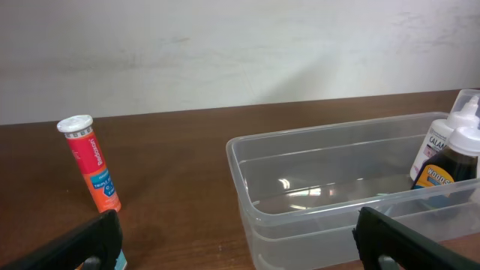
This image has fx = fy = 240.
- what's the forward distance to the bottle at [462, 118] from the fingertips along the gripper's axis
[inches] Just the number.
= 7.7
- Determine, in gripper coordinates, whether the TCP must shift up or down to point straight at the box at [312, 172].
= down
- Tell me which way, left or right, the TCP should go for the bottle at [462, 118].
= right
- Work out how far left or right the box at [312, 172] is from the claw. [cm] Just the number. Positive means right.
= 10.0
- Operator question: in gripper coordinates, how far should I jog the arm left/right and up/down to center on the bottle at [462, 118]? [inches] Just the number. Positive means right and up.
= (10.4, -1.4)
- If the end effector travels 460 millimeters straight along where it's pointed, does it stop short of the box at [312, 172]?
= No.
